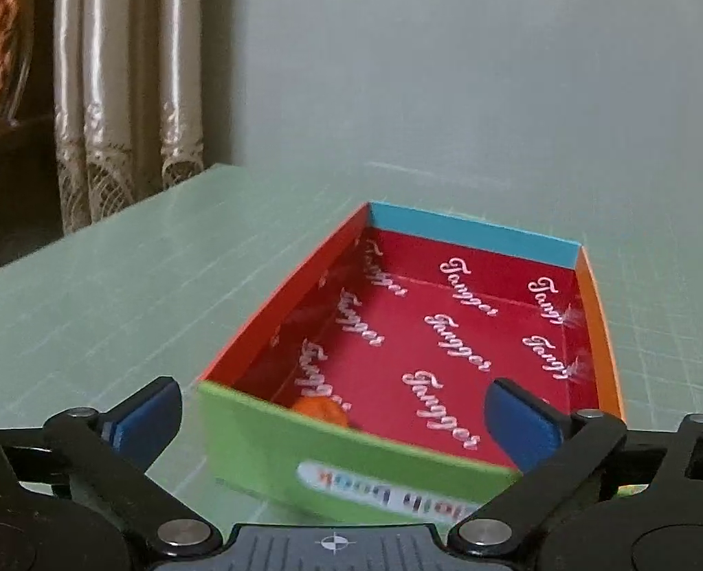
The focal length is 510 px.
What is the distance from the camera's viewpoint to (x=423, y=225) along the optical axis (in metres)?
0.375

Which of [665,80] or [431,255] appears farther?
[665,80]

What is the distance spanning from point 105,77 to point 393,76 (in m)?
0.363

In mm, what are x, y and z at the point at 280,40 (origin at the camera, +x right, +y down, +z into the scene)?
(-92, -321, 618)

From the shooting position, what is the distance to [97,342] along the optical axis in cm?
28.9

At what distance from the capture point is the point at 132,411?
10.7 centimetres

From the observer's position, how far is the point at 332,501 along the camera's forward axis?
18.9cm

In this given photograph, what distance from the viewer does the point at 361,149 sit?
0.639 metres

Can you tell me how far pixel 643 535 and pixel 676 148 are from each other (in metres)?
0.573

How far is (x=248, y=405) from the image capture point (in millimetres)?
178

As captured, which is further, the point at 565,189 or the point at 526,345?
the point at 565,189

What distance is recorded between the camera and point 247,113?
680mm

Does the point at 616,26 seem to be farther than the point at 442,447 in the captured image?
Yes

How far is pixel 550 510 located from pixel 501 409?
6.6 centimetres

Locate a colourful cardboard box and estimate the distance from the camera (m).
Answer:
[267,446], 0.185 m

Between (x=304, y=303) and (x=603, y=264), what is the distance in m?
0.321

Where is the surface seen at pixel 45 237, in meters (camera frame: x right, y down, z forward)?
(-0.466, -0.069, 0.684)

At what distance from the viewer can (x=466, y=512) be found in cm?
16.9
